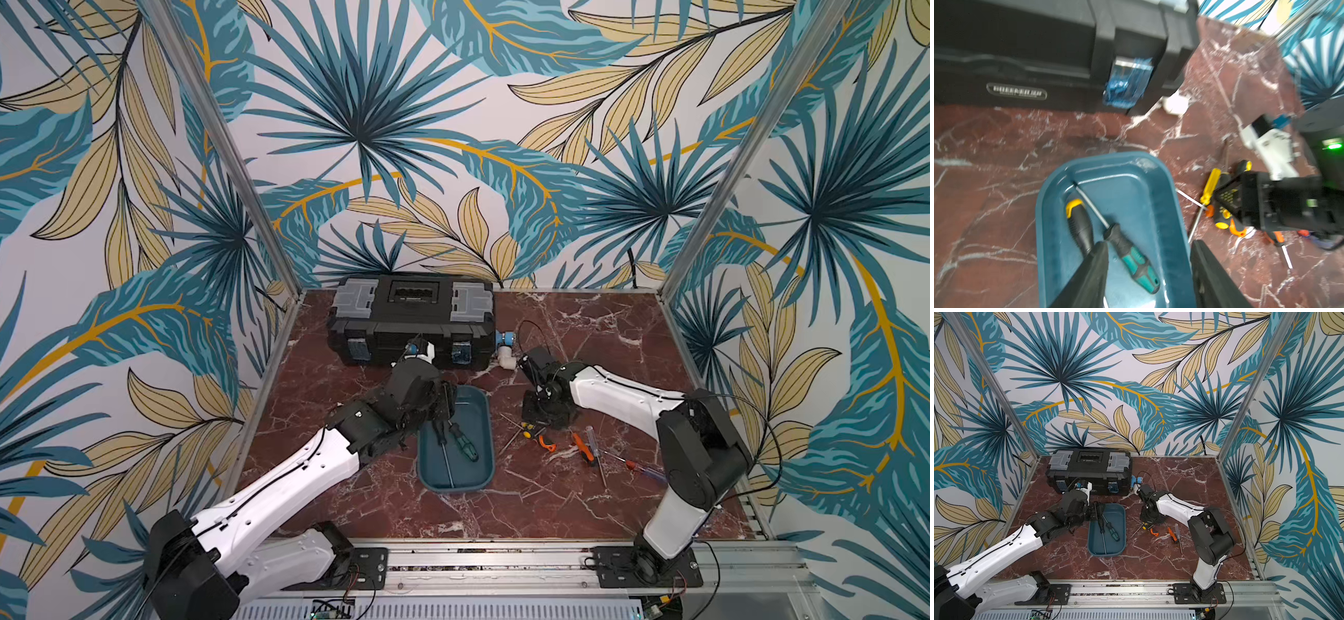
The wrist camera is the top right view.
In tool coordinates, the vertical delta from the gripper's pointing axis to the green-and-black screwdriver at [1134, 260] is 0.14 metres down.
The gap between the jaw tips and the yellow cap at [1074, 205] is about 0.17 metres.
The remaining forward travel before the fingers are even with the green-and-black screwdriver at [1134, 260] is 0.08 metres.
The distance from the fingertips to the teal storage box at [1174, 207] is 0.16 metres.
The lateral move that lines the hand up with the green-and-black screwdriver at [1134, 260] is 0.02 metres left.
